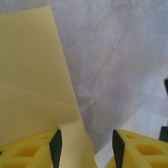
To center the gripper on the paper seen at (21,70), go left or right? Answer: Left.
